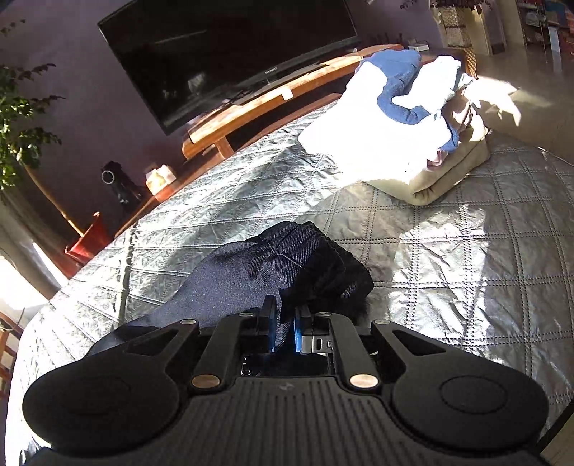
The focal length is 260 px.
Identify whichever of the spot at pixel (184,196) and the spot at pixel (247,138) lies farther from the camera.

The spot at pixel (247,138).

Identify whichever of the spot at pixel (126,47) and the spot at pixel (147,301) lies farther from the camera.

The spot at pixel (126,47).

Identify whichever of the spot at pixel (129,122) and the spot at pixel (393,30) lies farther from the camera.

The spot at pixel (393,30).

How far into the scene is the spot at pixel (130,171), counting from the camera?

Around 113.2 cm.

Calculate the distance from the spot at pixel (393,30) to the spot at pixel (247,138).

Around 133.5 cm.

